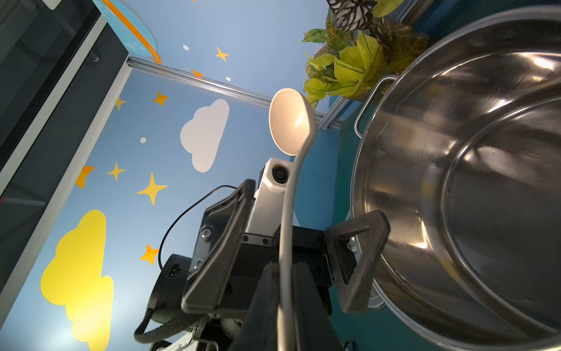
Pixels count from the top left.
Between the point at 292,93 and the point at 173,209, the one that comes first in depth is the point at 292,93.
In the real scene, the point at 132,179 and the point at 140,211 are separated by twelve centimetres, point to point.
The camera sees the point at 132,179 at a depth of seventy-six centimetres.
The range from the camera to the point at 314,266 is seventeen centimetres.
